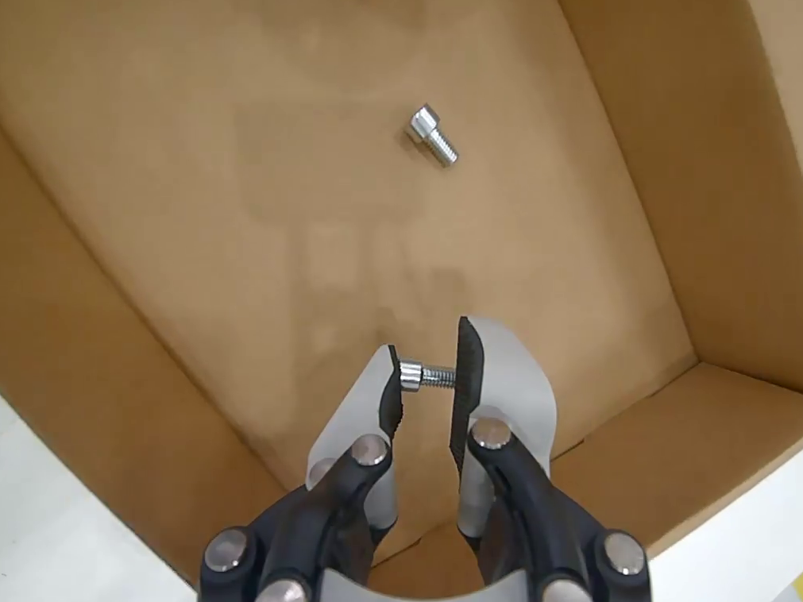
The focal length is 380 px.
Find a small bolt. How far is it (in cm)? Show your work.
Pixel: (422, 128)
Opposite edges: (413, 115), (457, 159)
Apparent size = sqrt((457 - 413)^2 + (159 - 115)^2) = 62 px
True size: about 2.3 cm
Distance from the camera = focal length * true size / apparent size = 380 * 2.3 / 62 = 14.1 cm
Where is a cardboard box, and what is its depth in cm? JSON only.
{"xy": [701, 191], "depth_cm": 14.7}
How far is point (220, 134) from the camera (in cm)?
14.3
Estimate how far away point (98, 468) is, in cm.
10.2
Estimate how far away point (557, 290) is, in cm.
17.9
